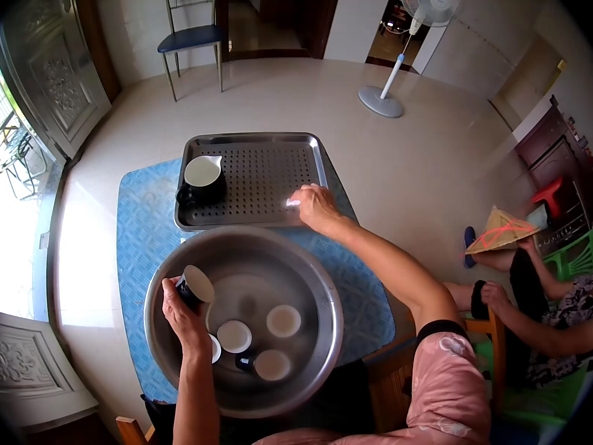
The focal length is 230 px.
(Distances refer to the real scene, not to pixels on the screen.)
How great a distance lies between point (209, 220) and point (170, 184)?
170 mm

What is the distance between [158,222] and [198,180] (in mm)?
159

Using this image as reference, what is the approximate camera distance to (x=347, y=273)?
498 millimetres

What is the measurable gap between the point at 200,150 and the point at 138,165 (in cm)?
88.6

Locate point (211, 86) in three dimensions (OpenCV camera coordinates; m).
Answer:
(-0.666, -1.068, 1.462)

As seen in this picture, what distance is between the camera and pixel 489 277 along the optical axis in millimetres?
825

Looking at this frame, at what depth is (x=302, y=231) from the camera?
0.52 meters

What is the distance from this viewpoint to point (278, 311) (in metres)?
0.39

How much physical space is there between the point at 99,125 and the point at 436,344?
203.9cm

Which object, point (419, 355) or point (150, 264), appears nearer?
point (419, 355)

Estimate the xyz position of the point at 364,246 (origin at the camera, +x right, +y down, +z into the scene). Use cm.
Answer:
(11.1, 4.0, 36.1)

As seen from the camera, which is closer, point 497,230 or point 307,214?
point 307,214

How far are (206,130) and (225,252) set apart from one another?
45.75 inches

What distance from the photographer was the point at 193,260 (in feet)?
1.25

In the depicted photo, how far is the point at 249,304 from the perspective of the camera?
0.42 metres

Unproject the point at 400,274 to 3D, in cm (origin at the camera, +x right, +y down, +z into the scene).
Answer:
(16.1, 8.1, 31.9)

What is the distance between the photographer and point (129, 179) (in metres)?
0.49

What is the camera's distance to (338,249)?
51.5 cm

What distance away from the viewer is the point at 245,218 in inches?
18.97

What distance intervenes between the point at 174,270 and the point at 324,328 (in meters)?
0.29

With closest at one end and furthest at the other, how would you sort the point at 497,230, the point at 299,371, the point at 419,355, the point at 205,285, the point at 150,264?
the point at 419,355 < the point at 205,285 < the point at 299,371 < the point at 150,264 < the point at 497,230

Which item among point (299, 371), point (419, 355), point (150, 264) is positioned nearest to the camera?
point (419, 355)
